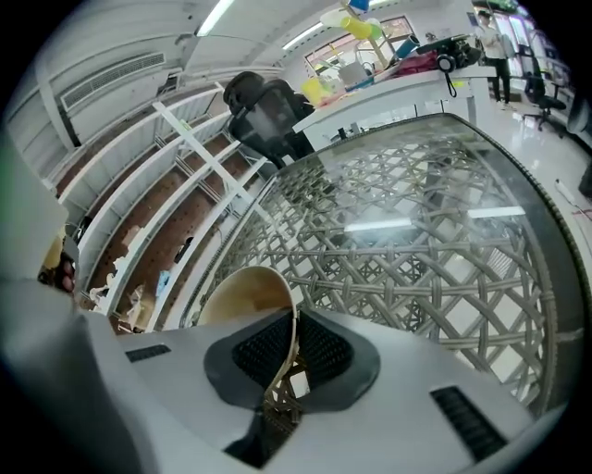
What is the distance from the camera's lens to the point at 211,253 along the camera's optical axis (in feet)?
5.561

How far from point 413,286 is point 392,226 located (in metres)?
0.069

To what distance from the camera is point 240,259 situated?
0.948 ft

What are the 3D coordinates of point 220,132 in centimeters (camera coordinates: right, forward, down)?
(-127.3, 184.8, -172.8)

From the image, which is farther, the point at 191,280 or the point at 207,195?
the point at 207,195

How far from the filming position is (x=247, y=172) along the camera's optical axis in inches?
72.56

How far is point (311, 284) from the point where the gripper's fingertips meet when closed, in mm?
52

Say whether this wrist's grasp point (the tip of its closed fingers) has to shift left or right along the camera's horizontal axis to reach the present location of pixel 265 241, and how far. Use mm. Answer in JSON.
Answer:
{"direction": "left", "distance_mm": 55}

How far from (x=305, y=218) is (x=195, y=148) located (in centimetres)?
163.6

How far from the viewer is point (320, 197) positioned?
0.257 metres

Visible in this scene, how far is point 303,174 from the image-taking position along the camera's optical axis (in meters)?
0.385

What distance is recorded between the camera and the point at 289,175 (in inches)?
17.75

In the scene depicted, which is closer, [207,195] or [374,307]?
[374,307]

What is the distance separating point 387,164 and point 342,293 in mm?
226

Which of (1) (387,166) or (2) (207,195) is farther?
(2) (207,195)

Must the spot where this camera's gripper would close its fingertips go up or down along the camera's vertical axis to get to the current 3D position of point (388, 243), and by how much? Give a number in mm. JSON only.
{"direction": "up", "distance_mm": 45}

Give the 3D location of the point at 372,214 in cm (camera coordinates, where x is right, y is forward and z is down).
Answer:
(9.5, 16.3, -2.8)

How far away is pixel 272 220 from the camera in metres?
0.314

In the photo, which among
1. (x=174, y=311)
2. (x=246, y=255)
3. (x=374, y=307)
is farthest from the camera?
(x=174, y=311)

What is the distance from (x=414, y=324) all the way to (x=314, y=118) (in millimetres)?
479

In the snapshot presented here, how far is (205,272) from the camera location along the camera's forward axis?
0.331 meters

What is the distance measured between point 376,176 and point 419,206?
0.099 meters

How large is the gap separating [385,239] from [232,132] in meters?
0.991

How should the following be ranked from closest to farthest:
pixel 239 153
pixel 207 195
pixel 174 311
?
pixel 174 311
pixel 207 195
pixel 239 153

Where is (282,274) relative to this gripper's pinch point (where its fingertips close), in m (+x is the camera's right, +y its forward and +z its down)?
(-0.013, 0.084, 0.000)

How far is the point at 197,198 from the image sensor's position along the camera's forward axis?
164.1cm

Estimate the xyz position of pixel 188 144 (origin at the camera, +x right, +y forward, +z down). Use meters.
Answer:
(-1.212, 1.159, -1.021)
